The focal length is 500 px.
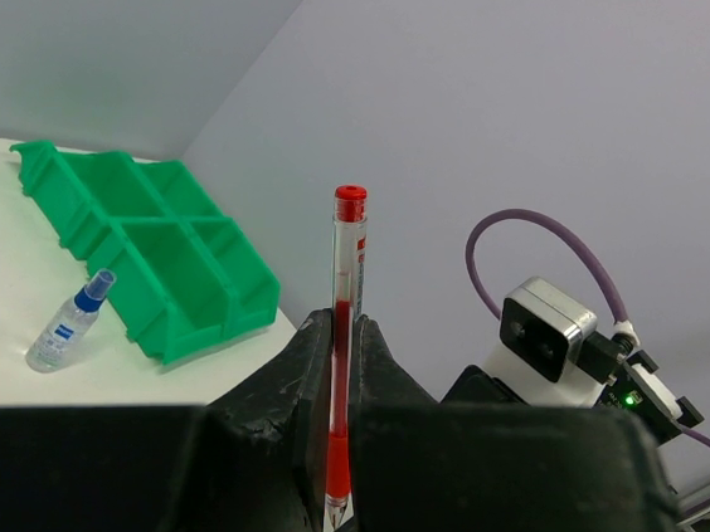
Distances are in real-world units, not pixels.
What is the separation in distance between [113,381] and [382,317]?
448 millimetres

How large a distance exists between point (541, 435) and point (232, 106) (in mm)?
987

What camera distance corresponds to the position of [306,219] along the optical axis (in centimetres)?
89.6

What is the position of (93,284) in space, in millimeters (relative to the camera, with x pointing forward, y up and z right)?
(443, -17, -234)

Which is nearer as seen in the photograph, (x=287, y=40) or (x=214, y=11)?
(x=214, y=11)

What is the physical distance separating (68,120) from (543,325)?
76.4cm

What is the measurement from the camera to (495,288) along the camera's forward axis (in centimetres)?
77.7

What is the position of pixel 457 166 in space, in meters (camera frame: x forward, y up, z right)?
(0.784, 0.158, 0.163)

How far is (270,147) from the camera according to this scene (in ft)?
2.99

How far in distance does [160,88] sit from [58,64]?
0.569ft

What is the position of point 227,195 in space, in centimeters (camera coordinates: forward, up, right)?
(95.9, 13.6, -24.6)

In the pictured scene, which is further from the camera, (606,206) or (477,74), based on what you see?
(477,74)

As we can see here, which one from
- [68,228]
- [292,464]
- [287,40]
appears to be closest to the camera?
[292,464]

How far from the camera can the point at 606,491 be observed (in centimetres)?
3.0

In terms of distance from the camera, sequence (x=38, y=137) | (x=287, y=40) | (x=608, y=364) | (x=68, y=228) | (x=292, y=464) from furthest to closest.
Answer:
1. (x=287, y=40)
2. (x=38, y=137)
3. (x=68, y=228)
4. (x=608, y=364)
5. (x=292, y=464)

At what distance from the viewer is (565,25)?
704 millimetres

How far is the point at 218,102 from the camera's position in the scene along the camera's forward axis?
935 millimetres

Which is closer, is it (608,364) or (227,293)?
(608,364)

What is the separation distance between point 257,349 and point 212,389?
13.5 centimetres

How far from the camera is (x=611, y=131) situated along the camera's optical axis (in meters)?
0.69

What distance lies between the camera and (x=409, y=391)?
87 millimetres

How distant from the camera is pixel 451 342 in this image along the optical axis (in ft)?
2.66

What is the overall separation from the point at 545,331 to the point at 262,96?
31.53 inches
